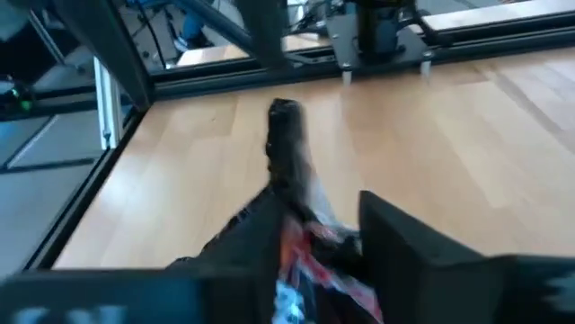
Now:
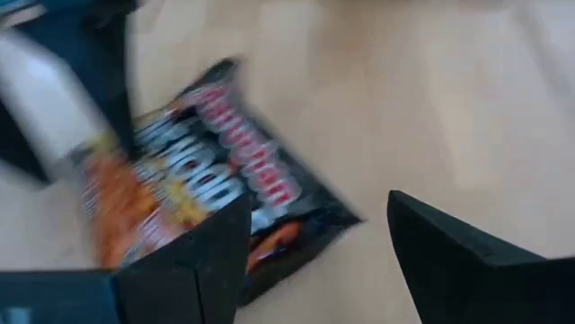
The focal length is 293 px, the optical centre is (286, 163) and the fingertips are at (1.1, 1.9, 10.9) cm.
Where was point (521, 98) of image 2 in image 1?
[524, 140]
